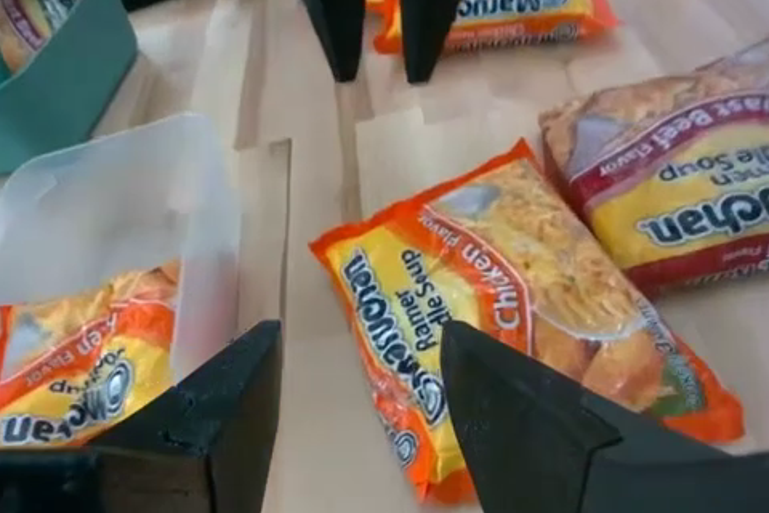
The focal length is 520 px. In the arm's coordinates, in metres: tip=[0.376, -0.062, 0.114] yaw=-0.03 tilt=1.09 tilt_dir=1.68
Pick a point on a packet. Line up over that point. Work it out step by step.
Packet: pixel (686, 151)
Going straight down, the gripper lands at: (423, 491)
Gap right in the picture ~ 0.132 m
Gap up in the picture ~ 0.119 m
Picture right, in the arm's axes = (cos(yaw), sin(yaw)) = (cos(-0.03), sin(-0.03)) = (1.000, -0.030)
Picture up, in the arm's axes = (-sin(yaw), cos(yaw)) = (0.030, 1.000)
Move = gap right * picture right + gap up * picture up = 0.132 * (1.000, -0.030) + 0.119 * (0.030, 1.000) = (0.136, 0.115) m
Goal = tip + move = (0.376, -0.062) + (0.136, 0.115) = (0.512, 0.053) m
Length of the move = sqrt(0.136**2 + 0.115**2) = 0.178 m
Lined up before moving (within 0.02 m)? 0.178 >= 0.02, so no
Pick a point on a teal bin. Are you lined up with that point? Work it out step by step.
Teal bin: pixel (7, 119)
Going straight down, the gripper lands at: (423, 491)
Gap right in the picture ~ -0.254 m
Gap up in the picture ~ 0.258 m
Picture right, in the arm's axes = (cos(yaw), sin(yaw)) = (cos(-0.03), sin(-0.03)) = (1.000, -0.030)
Picture up, in the arm's axes = (-sin(yaw), cos(yaw)) = (0.030, 1.000)
Move = gap right * picture right + gap up * picture up = -0.254 * (1.000, -0.030) + 0.258 * (0.030, 1.000) = (-0.246, 0.266) m
Goal = tip + move = (0.376, -0.062) + (-0.246, 0.266) = (0.130, 0.204) m
Length of the move = sqrt((-0.246)**2 + 0.266**2) = 0.362 m
Lined up (within 0.02 m)? 0.362 >= 0.02, so no
